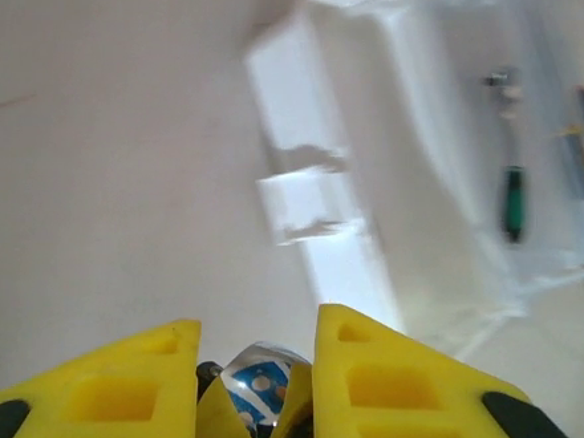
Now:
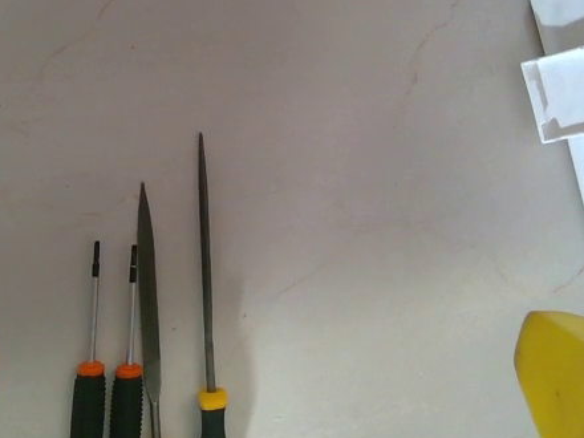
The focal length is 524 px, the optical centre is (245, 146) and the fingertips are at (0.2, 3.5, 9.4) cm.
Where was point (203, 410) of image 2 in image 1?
out of view
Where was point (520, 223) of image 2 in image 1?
[266, 317]
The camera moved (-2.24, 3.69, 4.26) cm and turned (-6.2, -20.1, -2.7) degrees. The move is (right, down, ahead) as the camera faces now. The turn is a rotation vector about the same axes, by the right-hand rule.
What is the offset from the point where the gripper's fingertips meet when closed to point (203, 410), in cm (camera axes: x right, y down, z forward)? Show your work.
In image 1: out of view, so can't triangulate
Depth by eye ≈ 22.5 cm
Right of the camera ≈ -1.8 cm
Down from the camera ≈ 11.5 cm
Offset = (right, down, depth) - fingertips = (-1.8, 11.5, 22.5) - (0.2, 3.5, 9.4) = (-2.0, 8.0, 13.1) cm
Is that point where the fingertips would close? no
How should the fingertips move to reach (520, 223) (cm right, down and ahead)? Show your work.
In image 1: (266, 317)
Lens distortion: small
With the camera's turn undone = (266, 317) rotated by (6.2, 20.1, 2.7) degrees = (450, 271)
Parallax in x = 450 - 520 = -70 px
Pixels from centre = 450 - 245 = 205 px
Depth = (focal length * move right - pixels from centre * move ahead) / parallax = (524 * (-2.24) - 205 * 4.26) / (-70) = (-1173.76 - 873.3) / (-70) = -2047.06 / (-70) = 29.2 cm
Right of the camera ≈ 15.6 cm
Down from the camera ≈ 4.3 cm
Offset = (right, down, depth) - fingertips = (15.6, 4.3, 29.2) - (0.2, 3.5, 9.4) = (15.4, 0.8, 19.8) cm
Is that point where the fingertips would close? no
